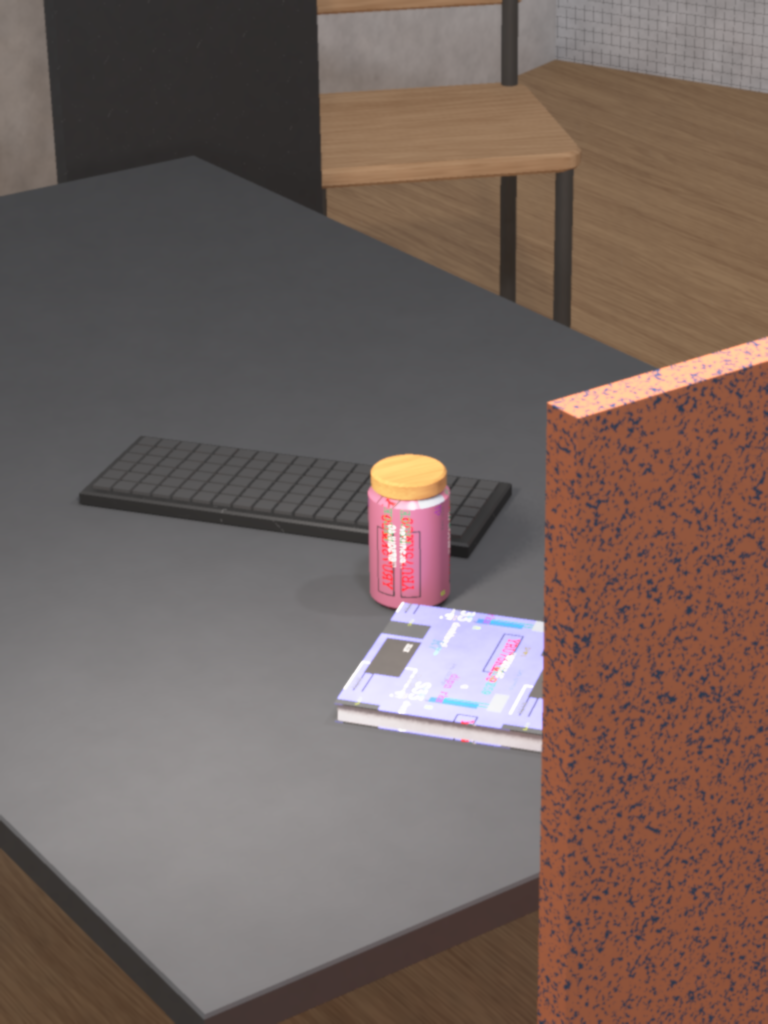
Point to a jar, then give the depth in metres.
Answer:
(409, 531), 1.864 metres

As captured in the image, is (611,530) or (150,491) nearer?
(611,530)

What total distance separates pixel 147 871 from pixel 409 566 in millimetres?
400

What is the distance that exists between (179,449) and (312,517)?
0.623 feet

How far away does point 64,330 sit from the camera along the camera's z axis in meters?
2.48

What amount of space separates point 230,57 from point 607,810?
2.44 meters

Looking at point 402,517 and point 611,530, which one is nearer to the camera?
point 611,530

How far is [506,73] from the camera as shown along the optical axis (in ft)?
12.82

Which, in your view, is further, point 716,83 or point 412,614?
point 716,83

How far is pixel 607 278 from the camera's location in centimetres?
441.6

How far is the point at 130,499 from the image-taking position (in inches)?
81.57

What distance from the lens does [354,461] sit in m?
2.17

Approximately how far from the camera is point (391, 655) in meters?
1.80

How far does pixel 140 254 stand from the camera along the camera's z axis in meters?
2.69

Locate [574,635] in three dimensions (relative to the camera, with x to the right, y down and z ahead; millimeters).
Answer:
(79, 51, 986)

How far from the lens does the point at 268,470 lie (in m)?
2.11

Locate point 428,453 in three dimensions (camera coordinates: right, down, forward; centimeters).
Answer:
(4.1, -5.4, 218.2)

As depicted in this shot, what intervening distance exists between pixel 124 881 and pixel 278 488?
58.1 cm
